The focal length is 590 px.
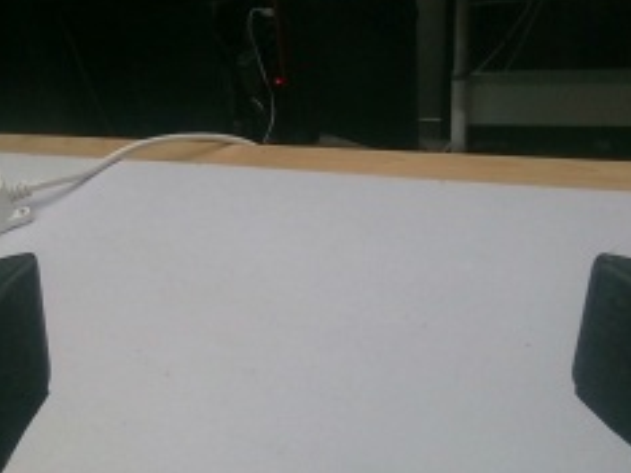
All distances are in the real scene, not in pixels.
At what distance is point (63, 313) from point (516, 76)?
1.651m

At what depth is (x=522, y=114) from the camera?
1.765m

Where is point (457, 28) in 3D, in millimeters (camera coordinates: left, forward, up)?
(-376, 1625, 559)

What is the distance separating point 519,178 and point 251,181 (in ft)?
0.637

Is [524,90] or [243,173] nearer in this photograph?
[243,173]

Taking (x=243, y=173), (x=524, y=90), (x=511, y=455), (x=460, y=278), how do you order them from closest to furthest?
(x=511, y=455), (x=460, y=278), (x=243, y=173), (x=524, y=90)

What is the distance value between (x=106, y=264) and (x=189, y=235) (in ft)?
0.187

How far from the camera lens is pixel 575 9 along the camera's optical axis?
179.6cm

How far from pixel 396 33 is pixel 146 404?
174.8 centimetres

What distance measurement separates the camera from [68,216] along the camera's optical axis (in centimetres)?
41.8

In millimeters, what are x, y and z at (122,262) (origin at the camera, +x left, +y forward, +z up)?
(120, 351, -16)

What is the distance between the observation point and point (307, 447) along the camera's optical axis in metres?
0.217

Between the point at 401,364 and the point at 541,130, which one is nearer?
the point at 401,364

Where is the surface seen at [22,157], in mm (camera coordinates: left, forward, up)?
(295, 556, 80)

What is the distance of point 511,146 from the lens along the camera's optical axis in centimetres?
186.5

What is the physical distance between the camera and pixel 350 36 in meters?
1.935

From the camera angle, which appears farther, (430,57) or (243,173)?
(430,57)

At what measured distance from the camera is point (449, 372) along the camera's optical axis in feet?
0.820

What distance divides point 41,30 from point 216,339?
4.853 feet

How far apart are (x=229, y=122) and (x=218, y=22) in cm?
30.1

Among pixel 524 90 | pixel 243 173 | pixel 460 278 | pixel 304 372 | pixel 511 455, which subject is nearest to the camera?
pixel 511 455

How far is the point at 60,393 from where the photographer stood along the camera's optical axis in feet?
0.815

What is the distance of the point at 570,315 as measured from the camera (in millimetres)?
280
